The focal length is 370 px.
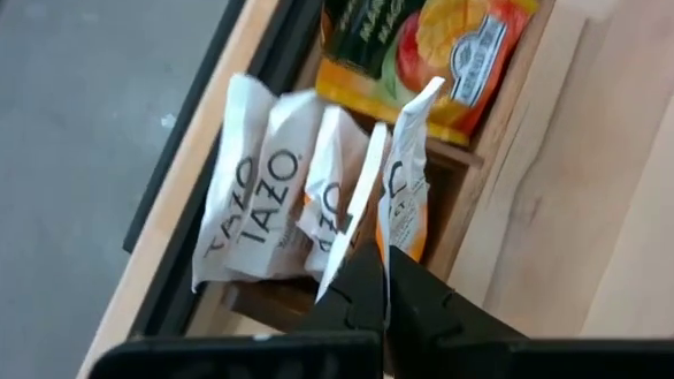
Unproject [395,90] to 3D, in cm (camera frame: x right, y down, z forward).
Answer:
(2.1, -3.5, 13.2)

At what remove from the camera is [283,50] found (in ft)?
0.572

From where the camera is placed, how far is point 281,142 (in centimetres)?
11.8

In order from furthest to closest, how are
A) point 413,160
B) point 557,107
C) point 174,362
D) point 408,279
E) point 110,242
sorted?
point 110,242 > point 557,107 > point 413,160 > point 408,279 > point 174,362

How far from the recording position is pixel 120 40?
1052 millimetres

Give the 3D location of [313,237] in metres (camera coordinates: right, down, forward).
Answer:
(-0.008, 0.016, 0.121)

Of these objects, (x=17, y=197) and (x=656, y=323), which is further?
(x=17, y=197)

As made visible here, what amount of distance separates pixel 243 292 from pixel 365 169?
0.060 meters

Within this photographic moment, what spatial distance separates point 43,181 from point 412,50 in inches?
48.87

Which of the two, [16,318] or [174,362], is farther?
[16,318]

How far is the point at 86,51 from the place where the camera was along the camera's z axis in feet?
3.474

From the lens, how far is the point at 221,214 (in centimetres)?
11.7

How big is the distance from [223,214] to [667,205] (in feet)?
0.710

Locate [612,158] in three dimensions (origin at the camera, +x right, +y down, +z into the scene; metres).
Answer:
(0.143, -0.016, 0.187)

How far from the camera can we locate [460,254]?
0.614 feet

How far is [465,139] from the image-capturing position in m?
0.149

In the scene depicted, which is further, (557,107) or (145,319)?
(557,107)

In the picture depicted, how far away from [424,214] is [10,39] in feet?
4.603

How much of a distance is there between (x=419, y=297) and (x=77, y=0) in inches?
53.58

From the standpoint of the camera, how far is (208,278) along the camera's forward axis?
0.410 ft

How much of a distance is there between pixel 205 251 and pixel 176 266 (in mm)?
61

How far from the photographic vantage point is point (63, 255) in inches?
40.53

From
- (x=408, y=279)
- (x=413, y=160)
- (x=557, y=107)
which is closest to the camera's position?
(x=408, y=279)
